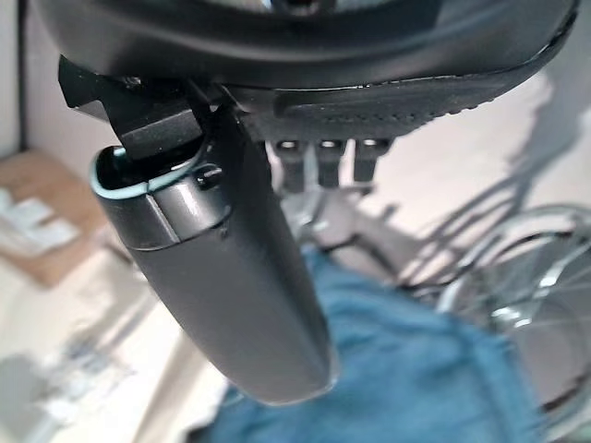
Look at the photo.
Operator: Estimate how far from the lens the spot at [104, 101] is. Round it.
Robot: approx. 5 cm
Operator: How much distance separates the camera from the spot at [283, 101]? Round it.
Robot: approx. 6 cm
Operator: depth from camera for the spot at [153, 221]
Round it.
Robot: approx. 6 cm
